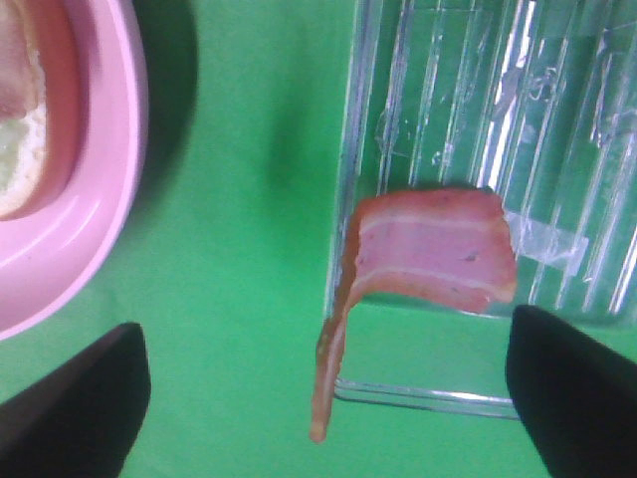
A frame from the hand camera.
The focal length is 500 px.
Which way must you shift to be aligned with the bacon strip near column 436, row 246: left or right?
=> Right
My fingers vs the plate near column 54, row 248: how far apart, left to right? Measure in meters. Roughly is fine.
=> Left: 0.10 m
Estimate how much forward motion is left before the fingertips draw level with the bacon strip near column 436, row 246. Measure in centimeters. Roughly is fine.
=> 7 cm
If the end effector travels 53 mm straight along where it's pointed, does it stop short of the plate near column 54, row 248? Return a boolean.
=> True
